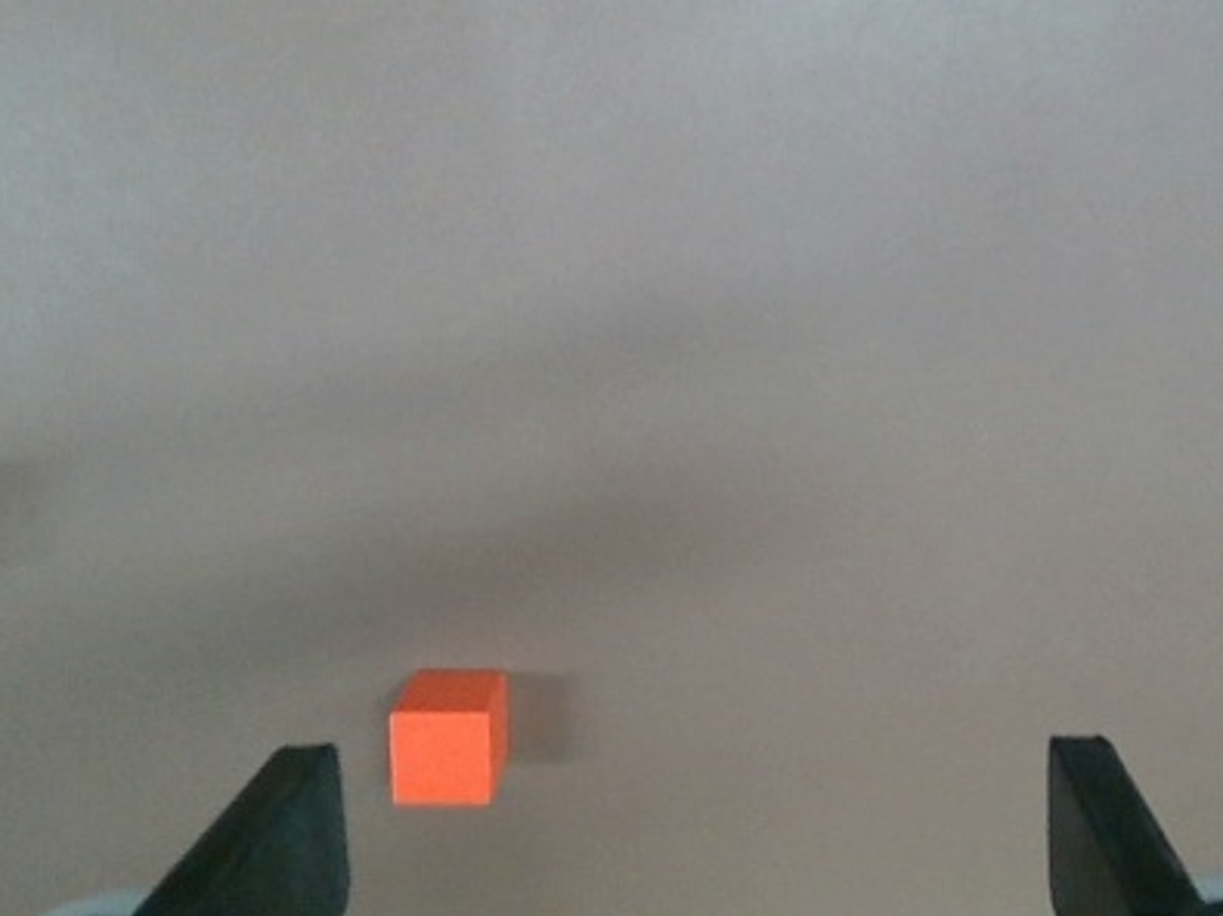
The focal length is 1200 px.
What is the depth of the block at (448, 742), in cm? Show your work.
True size ≈ 6.6 cm
Edge pixels: (448, 669), (448, 803)
Size in pixels = 803 − 669 = 134 px
Distance = focal length × true size / size in pixels = 1200 × 6.6 / 134 = 59.1 cm
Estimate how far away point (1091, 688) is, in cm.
65.5
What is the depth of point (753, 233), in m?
0.608
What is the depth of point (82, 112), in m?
0.586
